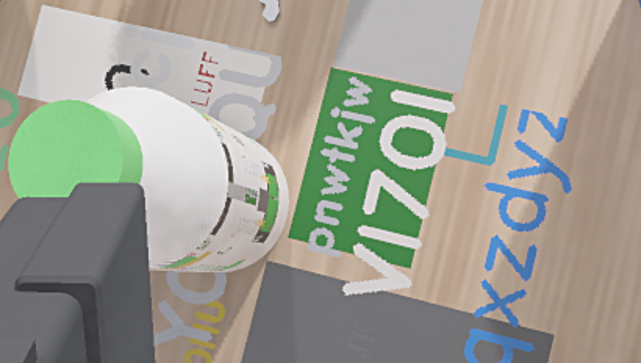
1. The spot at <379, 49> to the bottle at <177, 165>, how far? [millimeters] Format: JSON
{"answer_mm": 122}
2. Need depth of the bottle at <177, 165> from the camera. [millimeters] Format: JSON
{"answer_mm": 270}
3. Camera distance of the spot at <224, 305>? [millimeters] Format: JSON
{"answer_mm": 368}
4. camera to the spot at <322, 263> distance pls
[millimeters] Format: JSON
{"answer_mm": 363}
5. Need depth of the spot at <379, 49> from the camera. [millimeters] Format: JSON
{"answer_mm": 367}
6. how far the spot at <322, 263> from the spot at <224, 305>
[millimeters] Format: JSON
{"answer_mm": 40}
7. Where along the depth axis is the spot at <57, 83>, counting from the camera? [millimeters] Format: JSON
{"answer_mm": 391}
